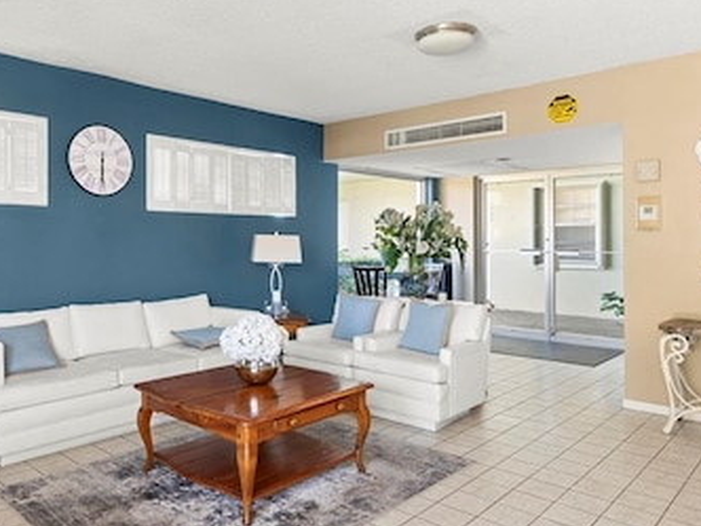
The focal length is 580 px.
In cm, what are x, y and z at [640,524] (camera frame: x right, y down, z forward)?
(132, 122, 297)

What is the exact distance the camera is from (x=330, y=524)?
2.74m

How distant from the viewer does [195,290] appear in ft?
17.9

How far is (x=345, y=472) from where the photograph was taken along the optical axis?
3.37m

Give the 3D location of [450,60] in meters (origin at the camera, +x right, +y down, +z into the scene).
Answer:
(0.71, -1.52, 4.60)

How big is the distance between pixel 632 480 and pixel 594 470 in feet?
0.63

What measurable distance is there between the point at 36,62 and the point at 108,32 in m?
0.93

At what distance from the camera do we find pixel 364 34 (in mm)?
3993

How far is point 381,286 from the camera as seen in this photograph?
8.68 meters

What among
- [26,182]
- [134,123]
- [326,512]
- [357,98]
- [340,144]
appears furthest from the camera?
[340,144]

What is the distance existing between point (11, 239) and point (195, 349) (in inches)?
64.1

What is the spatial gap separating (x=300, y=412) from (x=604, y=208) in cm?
644

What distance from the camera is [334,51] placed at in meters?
4.30

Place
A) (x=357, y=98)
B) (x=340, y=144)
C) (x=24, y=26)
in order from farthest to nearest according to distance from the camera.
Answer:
(x=340, y=144) → (x=357, y=98) → (x=24, y=26)

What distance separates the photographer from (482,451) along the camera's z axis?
3.84 metres

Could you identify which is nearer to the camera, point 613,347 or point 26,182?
point 26,182

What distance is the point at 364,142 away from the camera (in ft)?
21.7

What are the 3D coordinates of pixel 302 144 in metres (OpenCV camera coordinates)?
(-0.59, -1.36, 6.74)

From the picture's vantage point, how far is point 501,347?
7483 millimetres

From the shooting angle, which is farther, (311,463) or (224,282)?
(224,282)

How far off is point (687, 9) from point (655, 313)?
7.16 ft

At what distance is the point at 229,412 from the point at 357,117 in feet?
14.9
